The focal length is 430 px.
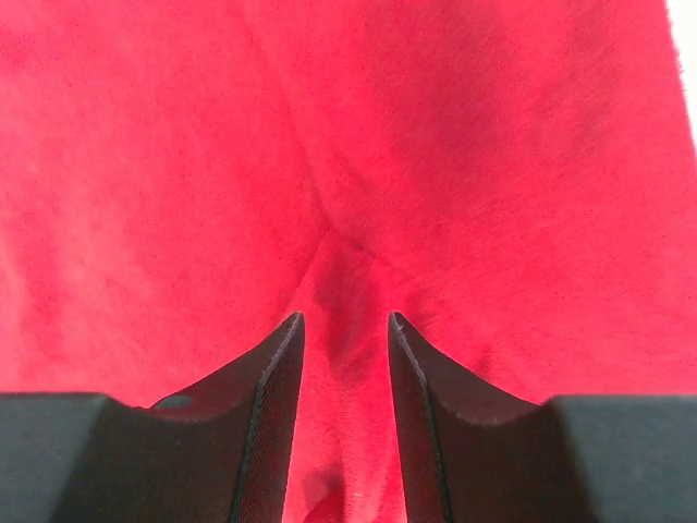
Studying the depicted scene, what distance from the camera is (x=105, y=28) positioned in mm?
142

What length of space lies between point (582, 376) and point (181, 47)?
0.628 feet

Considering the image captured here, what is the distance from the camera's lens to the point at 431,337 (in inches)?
6.77

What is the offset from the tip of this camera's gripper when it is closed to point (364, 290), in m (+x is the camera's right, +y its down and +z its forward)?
(0.007, -0.010, 0.019)

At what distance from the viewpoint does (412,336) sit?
0.119 metres

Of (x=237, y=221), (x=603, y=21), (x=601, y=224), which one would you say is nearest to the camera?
(x=603, y=21)

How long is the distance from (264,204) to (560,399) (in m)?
0.139

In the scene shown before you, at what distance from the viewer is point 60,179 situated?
169 millimetres

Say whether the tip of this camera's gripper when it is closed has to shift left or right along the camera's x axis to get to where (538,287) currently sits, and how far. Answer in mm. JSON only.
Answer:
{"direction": "right", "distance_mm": 71}

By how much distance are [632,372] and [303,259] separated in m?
0.136

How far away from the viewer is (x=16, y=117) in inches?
6.33

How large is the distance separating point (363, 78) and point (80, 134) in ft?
0.358

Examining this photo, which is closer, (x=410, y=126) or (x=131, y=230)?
(x=410, y=126)

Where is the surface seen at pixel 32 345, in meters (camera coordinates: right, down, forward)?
(-0.159, 0.040, 0.212)

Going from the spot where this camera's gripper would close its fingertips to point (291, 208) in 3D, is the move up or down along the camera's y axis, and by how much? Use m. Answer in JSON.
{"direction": "up", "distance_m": 0.040}

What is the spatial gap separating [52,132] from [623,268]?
0.216 m

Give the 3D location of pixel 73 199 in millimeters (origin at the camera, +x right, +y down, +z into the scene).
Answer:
(-112, -27, 172)

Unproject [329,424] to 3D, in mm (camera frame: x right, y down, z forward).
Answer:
(-9, 74, 201)

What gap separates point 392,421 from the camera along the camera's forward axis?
0.636ft

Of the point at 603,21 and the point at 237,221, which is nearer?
the point at 603,21

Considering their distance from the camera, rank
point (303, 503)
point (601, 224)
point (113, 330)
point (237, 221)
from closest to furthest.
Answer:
point (601, 224) < point (237, 221) < point (113, 330) < point (303, 503)

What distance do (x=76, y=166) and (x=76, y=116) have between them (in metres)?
0.020

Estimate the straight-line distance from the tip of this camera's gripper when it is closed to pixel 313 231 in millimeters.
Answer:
36

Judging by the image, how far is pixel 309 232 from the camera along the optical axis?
6.36 inches

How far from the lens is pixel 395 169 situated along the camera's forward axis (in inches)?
5.76

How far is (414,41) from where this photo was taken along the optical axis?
5.08 inches

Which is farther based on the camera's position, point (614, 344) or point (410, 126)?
point (614, 344)
